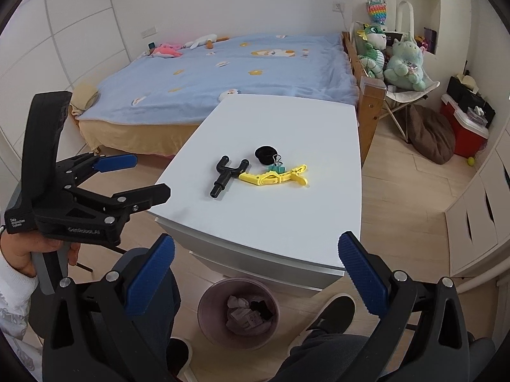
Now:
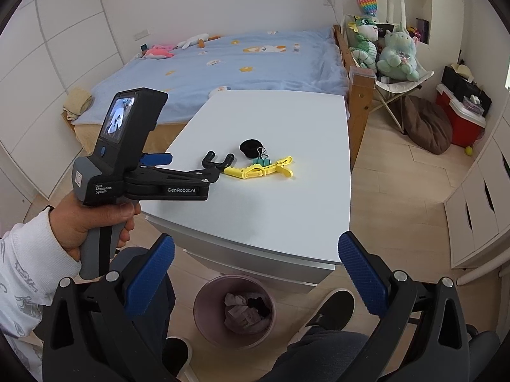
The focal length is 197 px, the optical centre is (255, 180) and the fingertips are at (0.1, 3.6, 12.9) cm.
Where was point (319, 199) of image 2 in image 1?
[332, 207]
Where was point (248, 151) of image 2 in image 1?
[264, 158]
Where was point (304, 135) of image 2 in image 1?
[317, 144]
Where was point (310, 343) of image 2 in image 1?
[315, 346]
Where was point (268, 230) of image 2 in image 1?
[279, 235]
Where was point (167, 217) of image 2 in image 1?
[177, 220]
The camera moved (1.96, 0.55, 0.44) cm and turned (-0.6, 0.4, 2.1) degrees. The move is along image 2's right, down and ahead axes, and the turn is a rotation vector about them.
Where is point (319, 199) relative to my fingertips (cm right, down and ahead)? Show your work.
Match in image 1: (332, 207)
Lens distortion: too large to triangulate
Depth ≈ 25.6 cm
Right of the camera ≈ 8.8 cm
Down from the camera ≈ 2.6 cm
Offset = (right, down, depth) - fingertips = (8.8, 2.6, 25.6) - (0.1, 3.6, 12.9) = (8.7, -1.0, 12.7) cm
Is that point where the fingertips would close? no
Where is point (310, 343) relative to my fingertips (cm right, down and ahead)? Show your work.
Match in image 1: (315, 346)
Lens distortion: too large to triangulate
Depth ≈ 17.7 cm
Right of the camera ≈ 6.9 cm
Down from the camera ≈ 20.6 cm
Offset = (right, down, depth) - fingertips = (6.9, 20.6, 17.7) - (0.1, 3.6, 12.9) = (6.8, 17.0, 4.8) cm
Is that point where the fingertips would close? no
